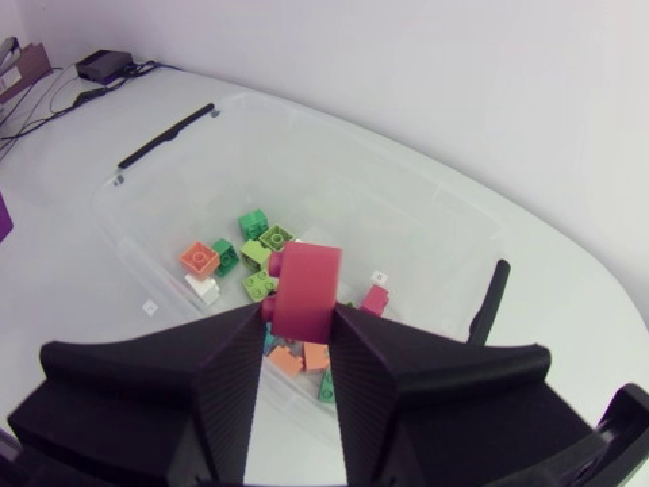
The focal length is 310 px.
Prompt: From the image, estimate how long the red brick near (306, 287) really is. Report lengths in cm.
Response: Approx. 3.1 centimetres

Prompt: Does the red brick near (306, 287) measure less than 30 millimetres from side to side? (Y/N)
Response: Y

